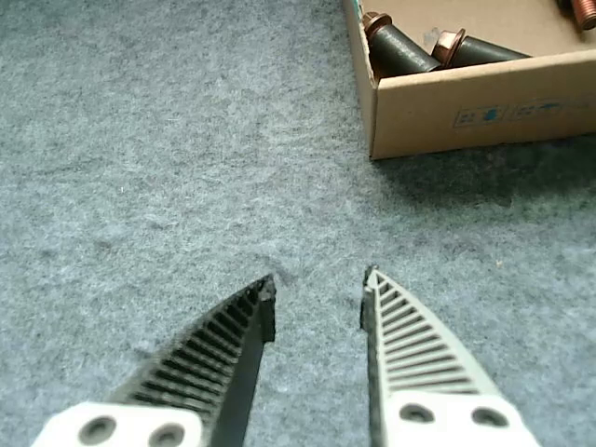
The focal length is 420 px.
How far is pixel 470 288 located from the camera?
0.544 ft

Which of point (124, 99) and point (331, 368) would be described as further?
point (124, 99)

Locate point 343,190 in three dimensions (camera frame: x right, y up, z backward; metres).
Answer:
(0.020, 0.014, -0.189)

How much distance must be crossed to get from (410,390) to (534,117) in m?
0.13

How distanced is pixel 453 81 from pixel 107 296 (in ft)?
0.53

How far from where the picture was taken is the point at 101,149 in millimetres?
214

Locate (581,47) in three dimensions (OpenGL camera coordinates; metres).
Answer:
(0.136, 0.084, -0.200)

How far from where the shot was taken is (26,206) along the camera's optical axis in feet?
0.68

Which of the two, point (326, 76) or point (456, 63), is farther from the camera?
point (326, 76)

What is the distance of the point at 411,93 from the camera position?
150 millimetres

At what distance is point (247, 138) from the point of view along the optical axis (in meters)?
0.21

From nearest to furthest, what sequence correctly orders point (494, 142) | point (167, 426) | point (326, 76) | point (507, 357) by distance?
1. point (167, 426)
2. point (507, 357)
3. point (494, 142)
4. point (326, 76)

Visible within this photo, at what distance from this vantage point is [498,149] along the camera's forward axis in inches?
7.35

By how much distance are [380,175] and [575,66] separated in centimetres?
8.0

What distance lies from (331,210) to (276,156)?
3.9cm

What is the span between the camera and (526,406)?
148 mm

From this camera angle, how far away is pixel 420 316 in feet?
0.35
